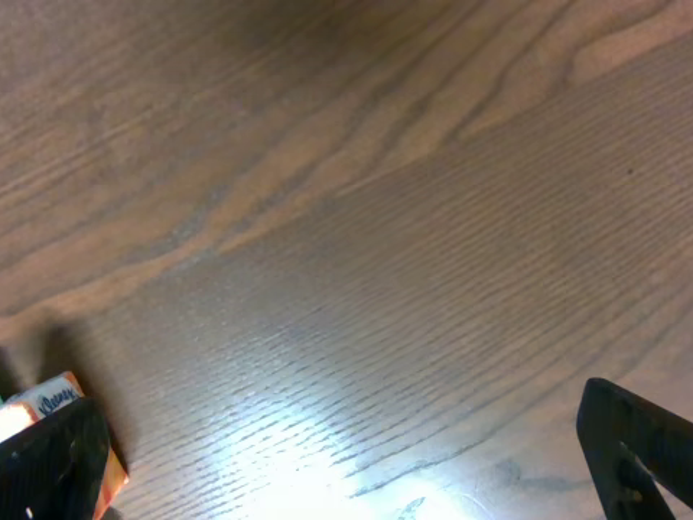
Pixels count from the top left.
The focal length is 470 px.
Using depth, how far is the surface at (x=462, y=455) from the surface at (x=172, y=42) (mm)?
The vector from the surface at (x=462, y=455) to the surface at (x=172, y=42) has a length of 288 mm.
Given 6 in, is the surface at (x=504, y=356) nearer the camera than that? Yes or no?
No
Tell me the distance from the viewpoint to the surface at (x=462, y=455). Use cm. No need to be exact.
The camera is separated from the surface at (x=462, y=455) by 28 cm.
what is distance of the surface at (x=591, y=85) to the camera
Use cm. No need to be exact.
The z-distance from the camera to the surface at (x=591, y=85) is 26 cm.
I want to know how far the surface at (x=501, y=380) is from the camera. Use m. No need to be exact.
In this image, the depth of the surface at (x=501, y=380) is roughly 0.27 m.
